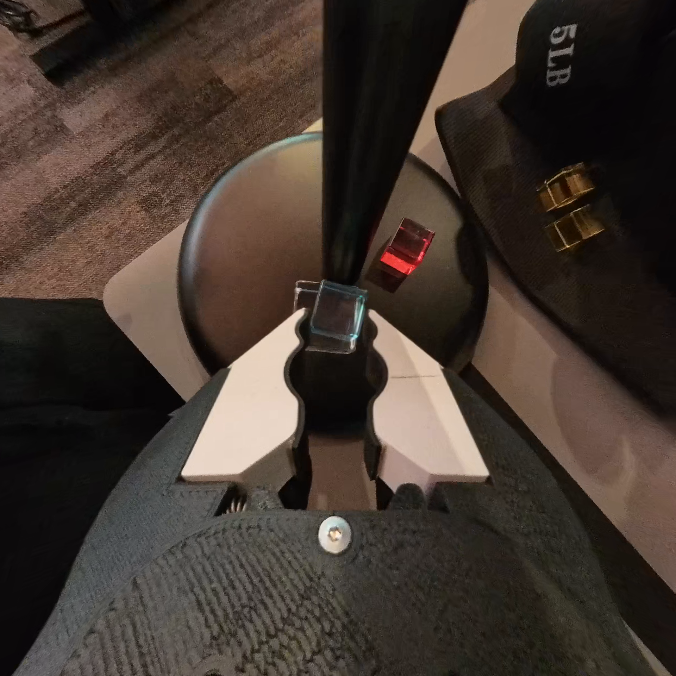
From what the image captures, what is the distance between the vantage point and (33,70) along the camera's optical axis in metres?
0.943

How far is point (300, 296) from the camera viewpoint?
16.2 cm

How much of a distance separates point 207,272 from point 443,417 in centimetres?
18.7

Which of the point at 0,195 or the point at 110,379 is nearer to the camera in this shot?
the point at 110,379

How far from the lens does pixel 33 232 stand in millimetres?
888

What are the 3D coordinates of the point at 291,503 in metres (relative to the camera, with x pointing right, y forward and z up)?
(-0.035, 0.215, -0.125)

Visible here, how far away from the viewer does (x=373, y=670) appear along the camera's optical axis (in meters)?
0.037

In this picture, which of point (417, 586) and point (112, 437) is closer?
point (417, 586)

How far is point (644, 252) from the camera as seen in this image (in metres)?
0.258

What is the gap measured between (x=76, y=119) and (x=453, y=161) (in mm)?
1330

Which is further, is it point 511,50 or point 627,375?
point 511,50

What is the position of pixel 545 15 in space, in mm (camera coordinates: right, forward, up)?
(126, 173, 196)

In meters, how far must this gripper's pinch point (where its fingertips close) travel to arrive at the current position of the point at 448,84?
0.276

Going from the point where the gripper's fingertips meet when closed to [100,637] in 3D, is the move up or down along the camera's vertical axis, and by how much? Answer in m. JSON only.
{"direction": "down", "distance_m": 0.055}

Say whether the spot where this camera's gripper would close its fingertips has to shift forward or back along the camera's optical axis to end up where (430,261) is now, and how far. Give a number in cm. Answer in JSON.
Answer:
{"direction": "forward", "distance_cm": 6.1}

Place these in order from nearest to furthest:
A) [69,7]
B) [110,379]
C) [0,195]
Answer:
[110,379] < [0,195] < [69,7]

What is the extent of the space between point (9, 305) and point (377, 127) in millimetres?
316

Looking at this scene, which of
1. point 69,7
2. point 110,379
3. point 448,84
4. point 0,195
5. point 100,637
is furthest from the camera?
point 69,7

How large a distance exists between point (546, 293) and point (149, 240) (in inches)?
42.23

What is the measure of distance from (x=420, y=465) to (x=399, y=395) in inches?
0.90

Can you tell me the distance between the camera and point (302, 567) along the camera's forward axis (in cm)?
4.6

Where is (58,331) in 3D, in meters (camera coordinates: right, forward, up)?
(-0.226, 0.230, 0.005)

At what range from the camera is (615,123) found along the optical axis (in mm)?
210

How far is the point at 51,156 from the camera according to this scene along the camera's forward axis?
3.012 ft

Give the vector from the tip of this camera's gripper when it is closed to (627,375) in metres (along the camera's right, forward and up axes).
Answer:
(0.246, 0.088, -0.046)

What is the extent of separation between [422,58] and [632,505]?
0.358m

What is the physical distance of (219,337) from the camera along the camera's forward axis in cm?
19.8
